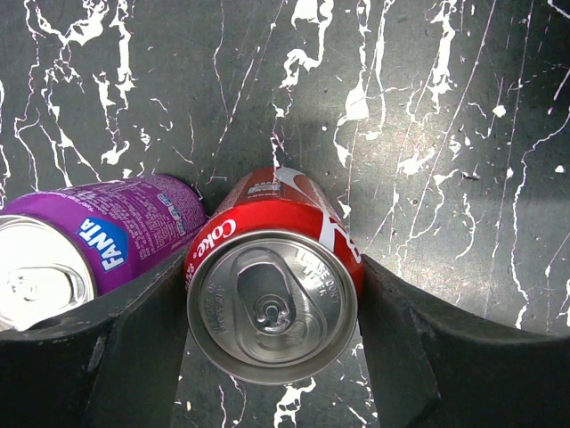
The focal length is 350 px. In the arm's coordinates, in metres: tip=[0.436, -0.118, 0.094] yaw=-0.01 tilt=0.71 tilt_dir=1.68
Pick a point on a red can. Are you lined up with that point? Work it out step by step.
Red can: at (273, 267)
Spot straight below the gripper: (274, 260)
Gap right in the picture ~ 0.004 m
Gap up in the picture ~ 0.010 m
Picture right, in the arm's axes = (cos(yaw), sin(yaw)) = (cos(-0.01), sin(-0.01)) = (1.000, -0.010)
Picture up, in the arm's axes = (-sin(yaw), cos(yaw)) = (0.010, 1.000)
Move = gap right * picture right + gap up * picture up = 0.004 * (1.000, -0.010) + 0.010 * (0.010, 1.000) = (0.004, 0.010) m
Target = tip + move = (0.436, -0.118) + (0.004, 0.010) = (0.440, -0.108) m
Length of the move = sqrt(0.004**2 + 0.010**2) = 0.011 m
Lined up (within 0.02 m)? 0.011 < 0.02, so yes
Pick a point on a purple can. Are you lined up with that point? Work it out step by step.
Purple can: at (82, 241)
Spot straight below the gripper: (274, 260)
Gap right in the picture ~ -0.063 m
Gap up in the picture ~ 0.014 m
Picture right, in the arm's axes = (cos(yaw), sin(yaw)) = (cos(-0.01), sin(-0.01)) = (1.000, -0.010)
Picture up, in the arm's axes = (-sin(yaw), cos(yaw)) = (0.010, 1.000)
Move = gap right * picture right + gap up * picture up = -0.063 * (1.000, -0.010) + 0.014 * (0.010, 1.000) = (-0.063, 0.015) m
Target = tip + move = (0.436, -0.118) + (-0.063, 0.015) = (0.373, -0.103) m
Length of the move = sqrt((-0.063)**2 + 0.015**2) = 0.065 m
Lined up (within 0.02 m)? 0.065 >= 0.02, so no
